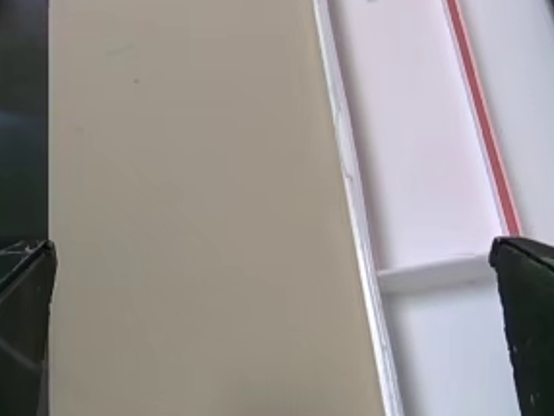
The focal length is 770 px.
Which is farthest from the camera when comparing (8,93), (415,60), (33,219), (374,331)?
(8,93)

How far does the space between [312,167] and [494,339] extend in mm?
69

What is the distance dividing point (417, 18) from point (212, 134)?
7.1cm

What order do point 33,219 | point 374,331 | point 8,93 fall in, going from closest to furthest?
point 374,331
point 33,219
point 8,93

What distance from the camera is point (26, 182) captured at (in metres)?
0.42

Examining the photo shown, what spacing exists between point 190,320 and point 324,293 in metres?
0.04

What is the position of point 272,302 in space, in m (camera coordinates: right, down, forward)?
(-0.002, 0.026, 0.205)

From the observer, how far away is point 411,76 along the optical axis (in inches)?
8.87

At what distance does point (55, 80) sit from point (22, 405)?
0.554 ft

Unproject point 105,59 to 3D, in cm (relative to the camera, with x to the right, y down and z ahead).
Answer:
(-5.7, -4.9, 24.8)

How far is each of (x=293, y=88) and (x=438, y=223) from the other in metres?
0.06

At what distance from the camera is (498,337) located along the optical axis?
0.19 meters

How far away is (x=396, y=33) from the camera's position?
0.23 m

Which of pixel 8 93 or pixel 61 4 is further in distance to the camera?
pixel 8 93

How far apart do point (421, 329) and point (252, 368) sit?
0.04 metres

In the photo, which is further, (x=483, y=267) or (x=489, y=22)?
(x=489, y=22)

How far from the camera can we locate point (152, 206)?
8.78 inches

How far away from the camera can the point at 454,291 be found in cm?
19.5

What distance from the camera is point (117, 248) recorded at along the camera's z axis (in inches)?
8.61

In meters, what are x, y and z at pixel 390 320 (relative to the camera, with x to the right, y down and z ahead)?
(0.028, 0.029, 0.196)

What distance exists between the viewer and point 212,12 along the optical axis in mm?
250

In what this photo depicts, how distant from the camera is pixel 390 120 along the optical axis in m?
0.22

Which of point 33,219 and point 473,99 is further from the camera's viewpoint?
point 33,219
